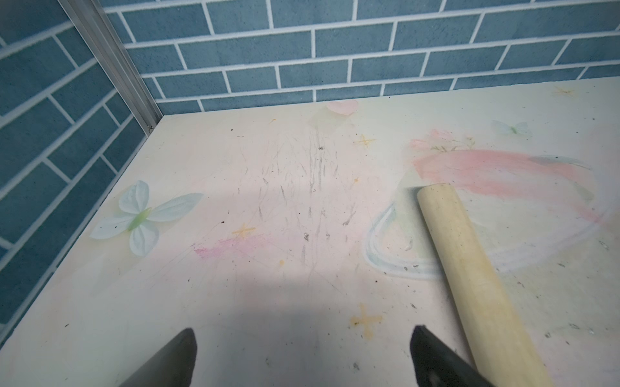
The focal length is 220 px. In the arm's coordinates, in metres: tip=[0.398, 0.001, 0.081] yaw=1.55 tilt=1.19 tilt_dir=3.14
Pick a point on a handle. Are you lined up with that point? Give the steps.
Handle: at (470, 268)
Spot straight below the gripper: (309, 358)
Error right in the image ≈ 0.121 m
Error up in the image ≈ 0.048 m
Image right, in the arm's axes = (cos(yaw), sin(yaw)) = (cos(1.55), sin(1.55)) = (0.021, 1.000)
Image up, in the arm's axes = (-sin(yaw), cos(yaw)) = (-1.000, 0.021)
Move = error right × image right + error up × image up = 0.121 × (0.021, 1.000) + 0.048 × (-1.000, 0.021) = (-0.045, 0.122) m
Goal = tip + move = (0.398, 0.001) + (-0.045, 0.122) = (0.353, 0.123) m
Length of the move = √((-0.045)² + 0.122²) = 0.130 m
Lined up (within 0.02 m)? 0.130 ≥ 0.02, so no
